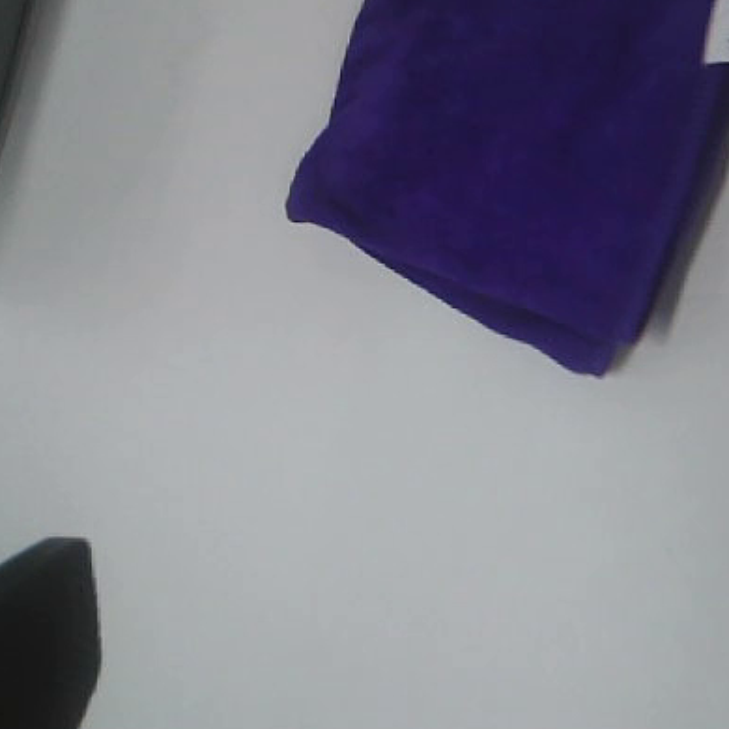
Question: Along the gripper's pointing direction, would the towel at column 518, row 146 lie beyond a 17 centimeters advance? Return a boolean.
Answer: true

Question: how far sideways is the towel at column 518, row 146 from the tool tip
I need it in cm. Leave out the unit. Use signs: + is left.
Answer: -2.5

